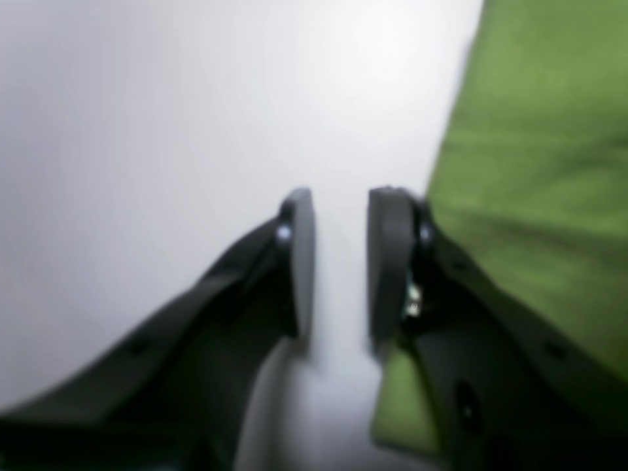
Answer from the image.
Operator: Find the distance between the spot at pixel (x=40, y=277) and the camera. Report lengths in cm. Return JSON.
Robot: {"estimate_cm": 13.9}
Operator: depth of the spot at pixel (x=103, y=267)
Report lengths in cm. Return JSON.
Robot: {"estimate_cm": 13.2}
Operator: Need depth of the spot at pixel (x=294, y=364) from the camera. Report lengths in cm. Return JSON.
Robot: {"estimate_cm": 12.0}
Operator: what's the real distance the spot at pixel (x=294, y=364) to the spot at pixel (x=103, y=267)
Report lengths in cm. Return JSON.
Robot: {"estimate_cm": 7.6}
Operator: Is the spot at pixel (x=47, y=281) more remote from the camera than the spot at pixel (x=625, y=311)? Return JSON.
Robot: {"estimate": true}
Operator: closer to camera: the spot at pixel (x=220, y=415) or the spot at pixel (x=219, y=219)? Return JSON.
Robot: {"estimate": "spot at pixel (x=220, y=415)"}
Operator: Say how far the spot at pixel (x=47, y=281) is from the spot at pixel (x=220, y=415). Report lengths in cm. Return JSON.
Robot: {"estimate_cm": 10.4}
